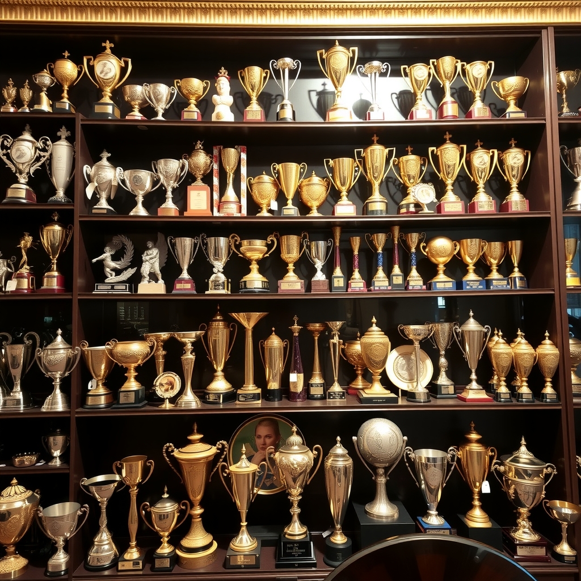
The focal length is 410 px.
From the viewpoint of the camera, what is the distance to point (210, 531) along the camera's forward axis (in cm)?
219

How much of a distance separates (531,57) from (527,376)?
5.65 ft

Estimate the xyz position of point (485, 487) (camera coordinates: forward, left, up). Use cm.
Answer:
(202, -97, -97)

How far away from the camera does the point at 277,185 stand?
87.9 inches

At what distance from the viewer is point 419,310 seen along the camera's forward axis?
232 centimetres

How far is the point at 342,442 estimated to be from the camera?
2.29 meters

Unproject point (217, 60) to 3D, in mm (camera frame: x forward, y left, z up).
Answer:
(2375, 424, 1335)

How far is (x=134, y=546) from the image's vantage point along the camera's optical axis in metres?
1.95

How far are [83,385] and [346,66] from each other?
213 cm

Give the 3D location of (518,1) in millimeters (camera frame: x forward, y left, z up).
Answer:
(2039, -1138, 1441)

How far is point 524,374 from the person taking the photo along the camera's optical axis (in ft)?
6.74

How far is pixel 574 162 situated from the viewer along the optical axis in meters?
2.23

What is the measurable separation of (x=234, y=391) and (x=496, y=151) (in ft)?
6.31

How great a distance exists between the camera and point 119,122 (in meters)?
2.04

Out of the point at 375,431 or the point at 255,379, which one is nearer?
the point at 375,431

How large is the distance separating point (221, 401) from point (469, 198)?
1798 millimetres

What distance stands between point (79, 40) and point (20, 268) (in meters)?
1.24

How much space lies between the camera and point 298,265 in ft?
7.70

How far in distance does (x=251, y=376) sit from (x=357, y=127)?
1414mm
